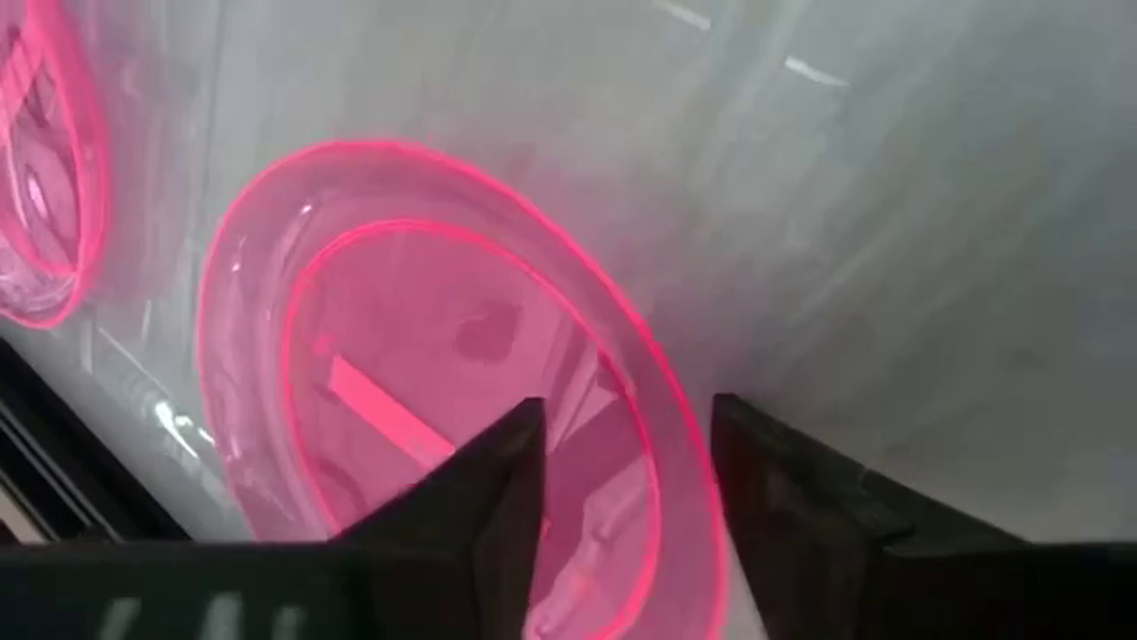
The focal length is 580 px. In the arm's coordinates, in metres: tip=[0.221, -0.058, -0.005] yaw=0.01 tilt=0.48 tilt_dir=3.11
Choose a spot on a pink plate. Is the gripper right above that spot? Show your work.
Pink plate: pixel (409, 356)
Spot straight below the gripper: (645, 403)
Gap right in the image ~ -0.065 m
Gap up in the image ~ -0.001 m
Image right, in the arm's axes = (cos(yaw), sin(yaw)) = (cos(0.01), sin(0.01)) = (1.000, 0.010)
Image up, in the arm's axes = (-sin(yaw), cos(yaw)) = (-0.010, 1.000)
Move = gap right * image right + gap up * image up = -0.065 * (1.000, 0.010) + (-0.001) * (-0.010, 1.000) = (-0.065, -0.002) m
New position = tip + move = (0.221, -0.058) + (-0.065, -0.002) = (0.156, -0.060) m
Distance to move = sqrt((-0.065)**2 + (-0.002)**2) = 0.065 m
Lined up (within 0.02 m)? 0.065 >= 0.02, so no
